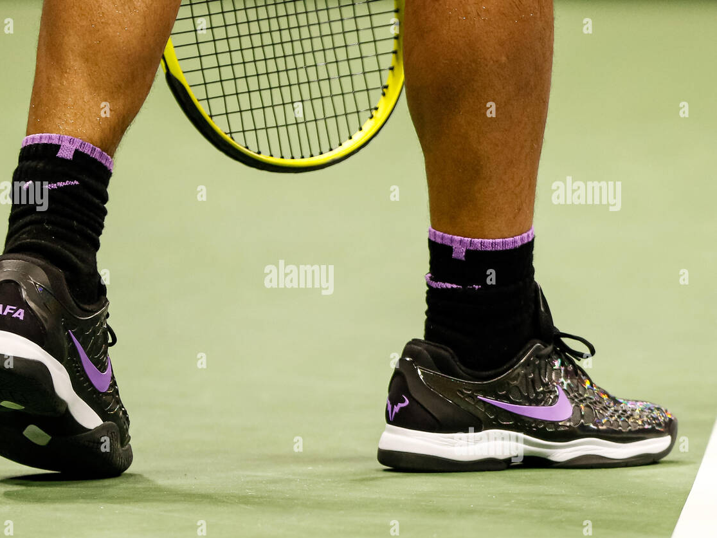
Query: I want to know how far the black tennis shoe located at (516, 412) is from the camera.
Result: I'd say 1.73 m.
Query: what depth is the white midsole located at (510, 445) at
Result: Roughly 1.72 m.
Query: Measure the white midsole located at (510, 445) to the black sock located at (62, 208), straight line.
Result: They're about 0.52 m apart.
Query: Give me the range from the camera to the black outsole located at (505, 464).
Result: Roughly 1.72 m.
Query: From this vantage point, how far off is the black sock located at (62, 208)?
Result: The depth is 1.55 m.
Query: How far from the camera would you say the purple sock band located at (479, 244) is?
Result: Around 1.70 m.
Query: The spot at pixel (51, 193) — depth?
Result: Looks like 1.55 m.
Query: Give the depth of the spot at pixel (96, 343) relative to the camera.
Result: Close to 1.61 m.
